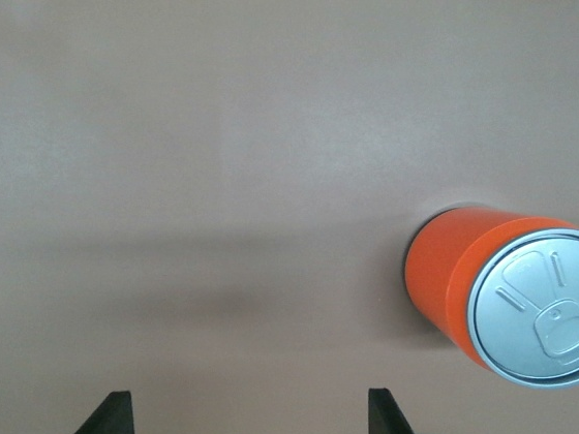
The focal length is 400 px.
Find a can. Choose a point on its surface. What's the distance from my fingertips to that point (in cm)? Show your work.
Where the fingertips would meet: pixel (251, 395), depth ~ 16.4 cm
Can: pixel (510, 283), depth ~ 39.1 cm
Ahead = object depth - fingertip depth = 39.1 - 16.4 = 22.7 cm
Right of the fingertips ~ 24.0 cm
Down from the fingertips ~ -2.6 cm
Straight-line distance = sqrt(ahead**2 + right**2 + down**2) = sqrt(22.7**2 + 24.0**2 + (-2.6)**2) = 33.1 cm
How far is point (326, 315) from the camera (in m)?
0.617
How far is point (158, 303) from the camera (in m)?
0.627
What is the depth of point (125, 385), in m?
0.653
